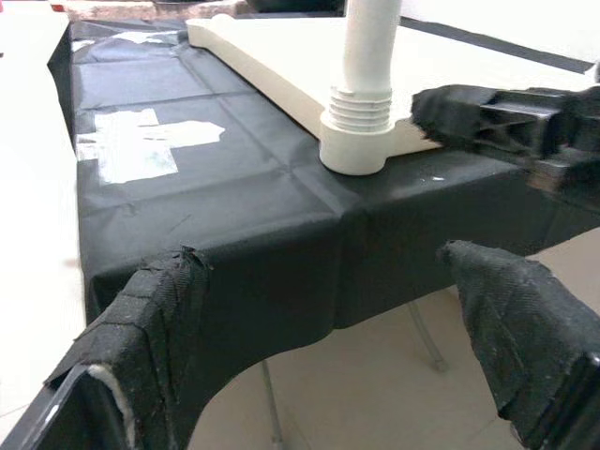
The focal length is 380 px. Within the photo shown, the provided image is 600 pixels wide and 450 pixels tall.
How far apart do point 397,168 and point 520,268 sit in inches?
8.98

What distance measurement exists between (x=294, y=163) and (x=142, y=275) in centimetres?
22.2

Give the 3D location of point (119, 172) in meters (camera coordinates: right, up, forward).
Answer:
(-0.130, 0.036, 0.263)

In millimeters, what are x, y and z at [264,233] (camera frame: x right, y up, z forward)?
(-24, -6, 223)

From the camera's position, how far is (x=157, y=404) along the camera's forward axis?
0.233 feet

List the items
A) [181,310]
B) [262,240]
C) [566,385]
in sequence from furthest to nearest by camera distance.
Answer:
[262,240], [181,310], [566,385]

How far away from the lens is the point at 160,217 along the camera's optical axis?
224mm

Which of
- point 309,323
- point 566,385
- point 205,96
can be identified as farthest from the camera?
point 205,96

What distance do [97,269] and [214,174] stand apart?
0.353 ft

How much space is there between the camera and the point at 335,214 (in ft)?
0.797

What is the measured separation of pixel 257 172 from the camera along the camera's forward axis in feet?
0.908

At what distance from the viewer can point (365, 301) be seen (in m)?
0.293

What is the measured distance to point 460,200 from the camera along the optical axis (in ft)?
0.949

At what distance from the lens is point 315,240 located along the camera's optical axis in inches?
9.34

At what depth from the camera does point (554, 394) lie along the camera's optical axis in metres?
0.064

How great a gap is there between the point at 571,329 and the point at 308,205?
0.192 m

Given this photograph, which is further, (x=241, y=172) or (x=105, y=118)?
(x=105, y=118)

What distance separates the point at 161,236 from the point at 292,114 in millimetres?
197

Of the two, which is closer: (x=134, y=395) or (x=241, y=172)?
(x=134, y=395)

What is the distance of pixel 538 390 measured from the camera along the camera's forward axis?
0.220 ft

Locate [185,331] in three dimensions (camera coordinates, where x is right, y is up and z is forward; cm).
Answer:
(-2.7, -2.4, 8.5)

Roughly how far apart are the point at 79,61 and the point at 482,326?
549 millimetres

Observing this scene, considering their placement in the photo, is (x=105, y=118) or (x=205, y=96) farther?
(x=205, y=96)
